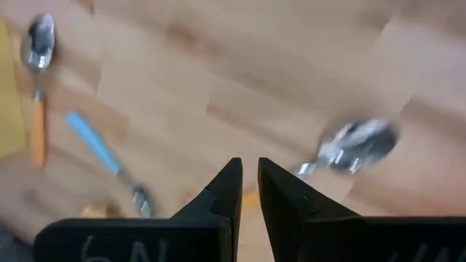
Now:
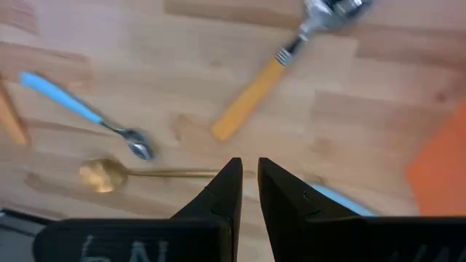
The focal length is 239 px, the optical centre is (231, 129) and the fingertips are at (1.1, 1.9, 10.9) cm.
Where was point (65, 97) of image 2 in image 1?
[95, 143]
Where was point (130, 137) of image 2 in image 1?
[138, 194]
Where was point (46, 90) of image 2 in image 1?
[83, 133]
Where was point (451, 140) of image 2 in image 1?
out of view
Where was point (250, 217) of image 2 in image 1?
out of view
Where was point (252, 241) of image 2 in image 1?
out of view
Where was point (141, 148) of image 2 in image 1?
[144, 207]
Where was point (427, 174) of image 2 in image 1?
out of view
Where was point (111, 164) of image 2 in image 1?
[112, 210]
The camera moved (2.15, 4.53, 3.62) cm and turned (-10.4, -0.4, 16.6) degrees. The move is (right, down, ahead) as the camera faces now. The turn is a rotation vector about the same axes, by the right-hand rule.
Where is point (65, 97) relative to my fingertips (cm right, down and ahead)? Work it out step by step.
Match in image 1: (95, 143)
Lens distortion: small
With the camera's turn undone = (95, 143) rotated by (10.4, 0.4, -16.6) degrees = (102, 138)
Shift in y = 138 - 97 = 41 px
Pixels from centre = 138 - 129 = 9 px
Depth = (focal length × move down - pixels from centre × move ahead) / shift = (239 × 4.53 - 9 × 3.62) / 41 = (1082.67 - 32.58) / 41 = 1050.09 / 41 = 25.6 cm
Right of the camera ≈ -18.1 cm
Down from the camera ≈ -3.4 cm
From the fingertips = (right, down, depth) - fingertips = (-18.1, -3.4, 25.6) - (1.1, 1.9, 10.9) = (-19.2, -5.3, 14.7) cm
Is that point where the fingertips would close? no
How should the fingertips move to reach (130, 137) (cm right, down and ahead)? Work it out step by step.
Match in image 1: (138, 194)
Lens distortion: small
With the camera's turn undone = (138, 194) rotated by (10.4, 0.4, -16.6) degrees = (159, 172)
Shift in y = 172 - 137 = 35 px
Pixels from centre = 172 - 129 = 43 px
Depth = (focal length × move down - pixels from centre × move ahead) / shift = (239 × 4.53 - 43 × 3.62) / 35 = (1082.67 - 155.66) / 35 = 927.01 / 35 = 26.5 cm
Right of the camera = (x - centre x) × depth / focal length = (130 - 231) × 26.5 / 239 = -11.2 cm
Down from the camera = (y - centre y) × depth / focal length = (137 - 129) × 26.5 / 239 = 0.9 cm
From the fingertips = (right, down, depth) - fingertips = (-11.2, 0.9, 26.5) - (1.1, 1.9, 10.9) = (-12.3, -1.0, 15.6) cm
Is that point where the fingertips would close? no
